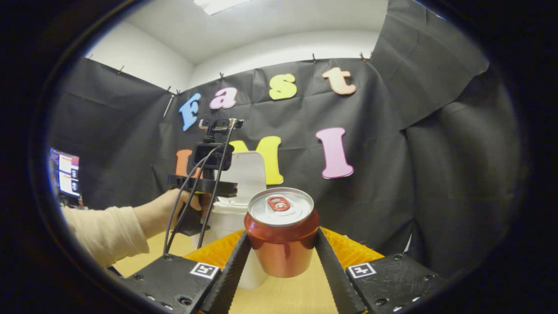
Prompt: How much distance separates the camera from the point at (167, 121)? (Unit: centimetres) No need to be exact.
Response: around 112 centimetres

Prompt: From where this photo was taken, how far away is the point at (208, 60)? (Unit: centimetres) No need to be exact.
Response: around 165 centimetres

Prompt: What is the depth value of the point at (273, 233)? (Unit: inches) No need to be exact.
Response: around 4 inches

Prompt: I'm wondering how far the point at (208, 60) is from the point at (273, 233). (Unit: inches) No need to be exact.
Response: around 96 inches

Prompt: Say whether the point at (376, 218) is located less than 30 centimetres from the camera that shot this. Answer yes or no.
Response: no

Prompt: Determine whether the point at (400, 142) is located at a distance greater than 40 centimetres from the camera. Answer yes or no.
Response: yes

